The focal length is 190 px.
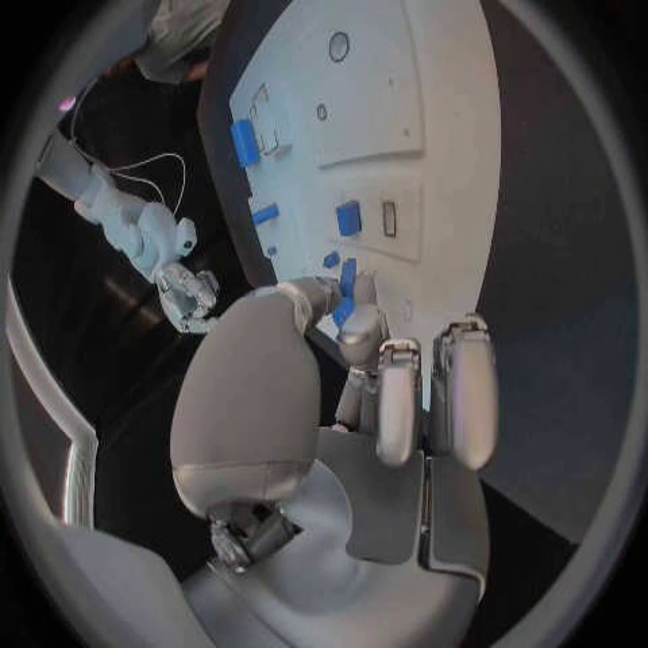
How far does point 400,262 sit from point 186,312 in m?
0.359

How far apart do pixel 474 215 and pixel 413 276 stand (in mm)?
70

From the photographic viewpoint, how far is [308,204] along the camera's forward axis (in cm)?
20.8

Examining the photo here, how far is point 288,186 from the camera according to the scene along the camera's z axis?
0.220 m

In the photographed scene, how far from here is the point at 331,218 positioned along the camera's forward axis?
0.190 metres

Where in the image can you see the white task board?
[419, 96]

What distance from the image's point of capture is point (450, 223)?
0.346 feet

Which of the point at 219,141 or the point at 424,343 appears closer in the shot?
the point at 424,343

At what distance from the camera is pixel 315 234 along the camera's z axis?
0.230m

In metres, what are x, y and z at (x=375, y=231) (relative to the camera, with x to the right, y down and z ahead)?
(0.043, -0.066, 0.152)

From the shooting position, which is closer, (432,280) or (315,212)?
(432,280)

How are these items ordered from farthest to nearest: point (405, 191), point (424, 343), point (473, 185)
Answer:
1. point (424, 343)
2. point (405, 191)
3. point (473, 185)

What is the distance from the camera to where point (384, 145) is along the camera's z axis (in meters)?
0.105

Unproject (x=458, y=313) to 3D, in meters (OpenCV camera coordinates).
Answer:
(0.111, -0.007, 0.133)

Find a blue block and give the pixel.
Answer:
[243,139]

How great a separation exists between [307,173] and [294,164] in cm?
2.5

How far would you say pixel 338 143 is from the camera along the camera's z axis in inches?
5.16

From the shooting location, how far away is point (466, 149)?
0.239 feet

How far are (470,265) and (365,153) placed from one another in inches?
4.15
